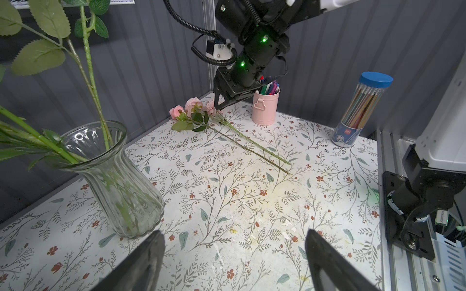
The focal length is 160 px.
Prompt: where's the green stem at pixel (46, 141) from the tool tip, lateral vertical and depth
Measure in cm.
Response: Left 22 cm / up 1 cm / forward 11 cm.

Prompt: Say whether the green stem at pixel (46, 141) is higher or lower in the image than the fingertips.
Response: Higher.

